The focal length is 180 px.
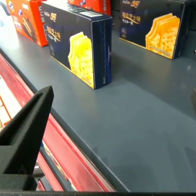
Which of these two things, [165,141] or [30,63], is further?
[30,63]

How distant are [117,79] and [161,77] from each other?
0.331 ft

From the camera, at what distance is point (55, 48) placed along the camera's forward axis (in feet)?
1.505

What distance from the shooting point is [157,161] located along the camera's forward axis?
24.5cm

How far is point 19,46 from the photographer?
56.2cm

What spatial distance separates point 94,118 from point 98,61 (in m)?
0.111

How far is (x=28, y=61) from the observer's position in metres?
0.487

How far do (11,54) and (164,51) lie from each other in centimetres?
44.0

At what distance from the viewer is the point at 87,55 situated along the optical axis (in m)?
0.347

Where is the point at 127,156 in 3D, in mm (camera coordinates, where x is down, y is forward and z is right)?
(85, 255, 43)

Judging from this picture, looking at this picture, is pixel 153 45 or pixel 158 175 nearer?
pixel 158 175

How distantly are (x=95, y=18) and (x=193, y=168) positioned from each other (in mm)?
275

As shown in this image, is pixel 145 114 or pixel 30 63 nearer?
pixel 145 114

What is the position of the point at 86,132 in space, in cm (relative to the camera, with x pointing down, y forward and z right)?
(5.6, 29.6, -1.9)

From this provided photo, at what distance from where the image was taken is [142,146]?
265 millimetres

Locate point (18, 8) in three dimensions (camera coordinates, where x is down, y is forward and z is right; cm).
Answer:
(-29.2, 59.9, -26.0)

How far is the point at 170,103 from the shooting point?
0.331 m

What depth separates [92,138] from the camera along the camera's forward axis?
0.285 meters

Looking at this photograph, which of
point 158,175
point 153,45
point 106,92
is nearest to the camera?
point 158,175

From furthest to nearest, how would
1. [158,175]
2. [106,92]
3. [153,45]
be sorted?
[153,45] → [106,92] → [158,175]

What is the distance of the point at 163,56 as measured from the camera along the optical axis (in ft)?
1.678

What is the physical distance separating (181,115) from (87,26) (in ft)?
0.737

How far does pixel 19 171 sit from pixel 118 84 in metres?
0.325
